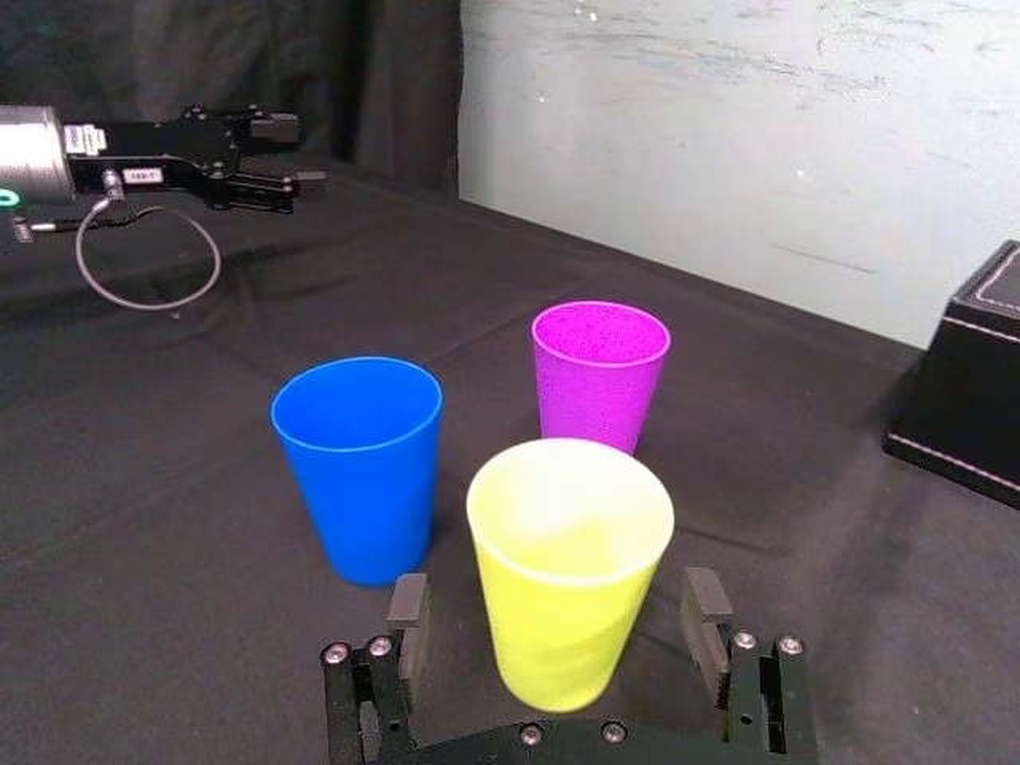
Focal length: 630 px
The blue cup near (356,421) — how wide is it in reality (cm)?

5.4 cm

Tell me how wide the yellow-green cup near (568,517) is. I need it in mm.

55 mm

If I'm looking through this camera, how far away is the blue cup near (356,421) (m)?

0.279 m

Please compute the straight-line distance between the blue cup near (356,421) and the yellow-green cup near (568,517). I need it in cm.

10.8 cm

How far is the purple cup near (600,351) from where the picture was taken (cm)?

33.3 cm

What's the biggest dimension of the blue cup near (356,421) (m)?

0.094 m

